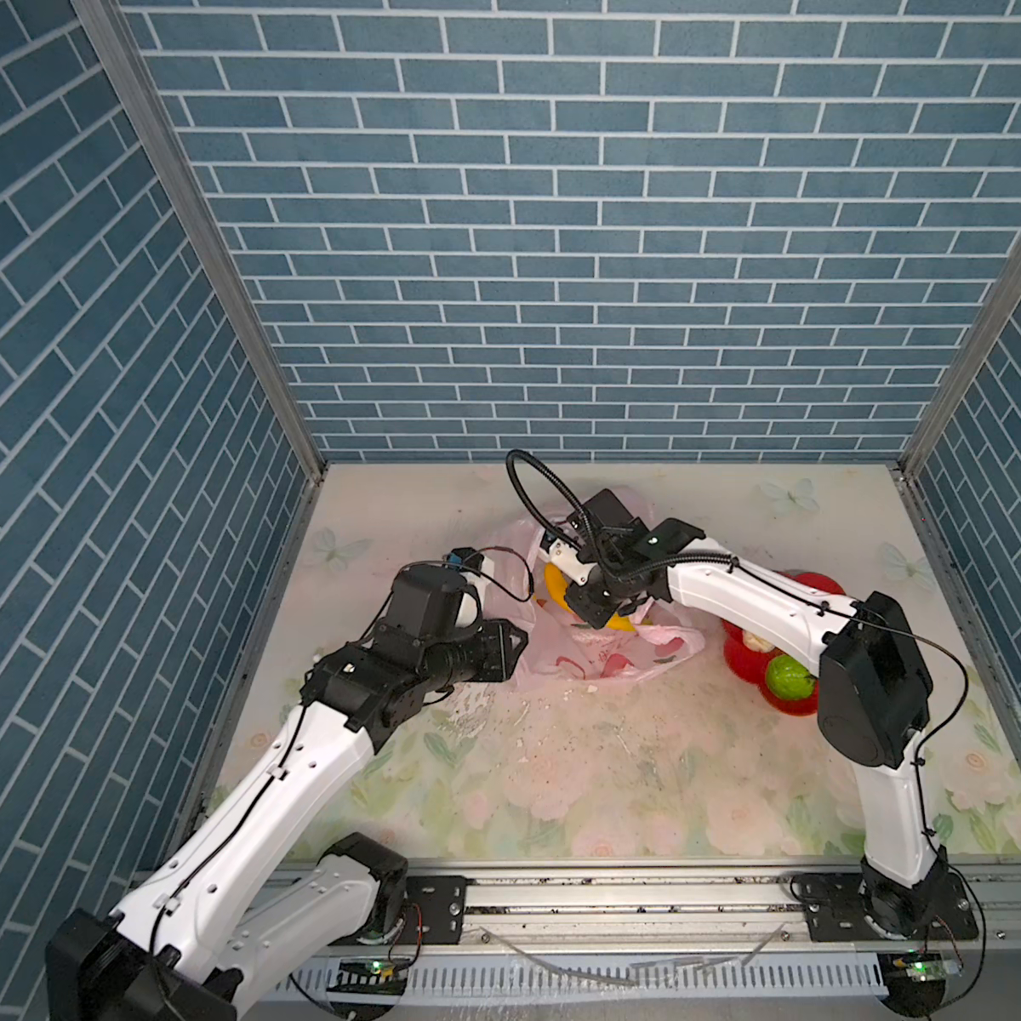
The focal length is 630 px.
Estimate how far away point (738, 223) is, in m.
0.908
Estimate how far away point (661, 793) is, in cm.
84.2
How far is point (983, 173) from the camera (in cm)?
86.2
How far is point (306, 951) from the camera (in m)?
0.553
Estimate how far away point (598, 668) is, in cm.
95.0
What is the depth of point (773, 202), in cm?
88.3
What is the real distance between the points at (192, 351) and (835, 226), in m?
0.946
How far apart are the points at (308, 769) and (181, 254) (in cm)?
77.9
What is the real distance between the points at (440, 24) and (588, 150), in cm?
21.7
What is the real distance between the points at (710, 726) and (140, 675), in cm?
75.2
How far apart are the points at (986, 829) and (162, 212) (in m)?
1.362
